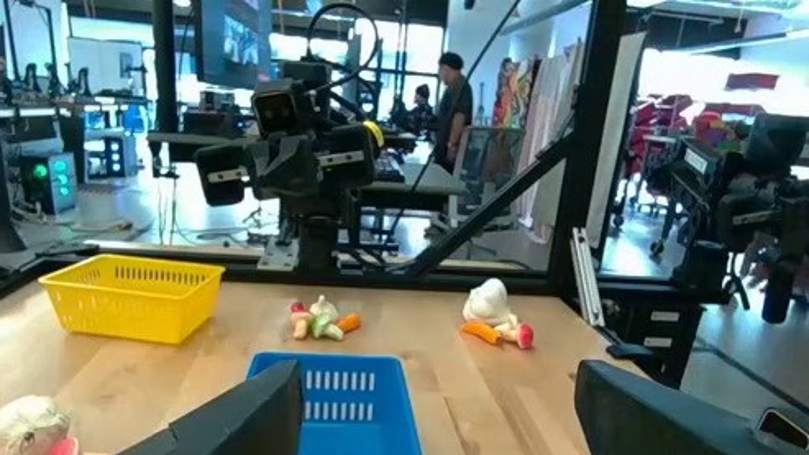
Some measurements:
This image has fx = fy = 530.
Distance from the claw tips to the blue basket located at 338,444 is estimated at 31.1 centimetres.
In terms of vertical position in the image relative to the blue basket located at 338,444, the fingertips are further up.
